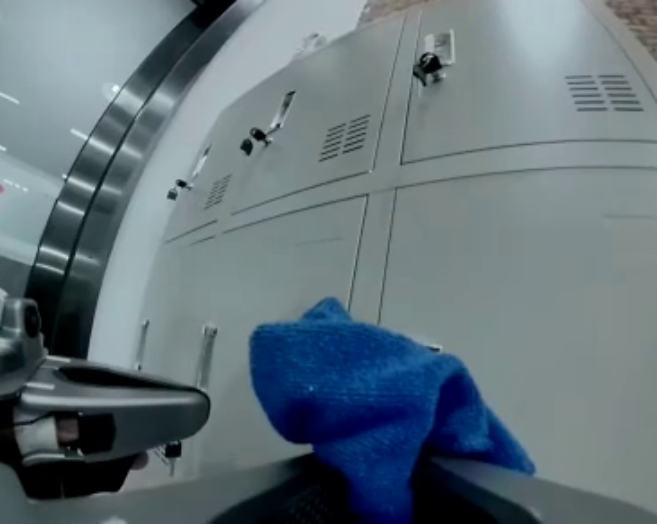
more distant: pixel 266,160 or pixel 374,268 - Pixel 266,160.
measured depth of pixel 340,368 - 3.0 inches.
range to pixel 392,363 - 3.0 inches.
true distance pixel 340,368 to pixel 385,63 - 18.1 inches.
depth to pixel 182,266 - 19.9 inches.
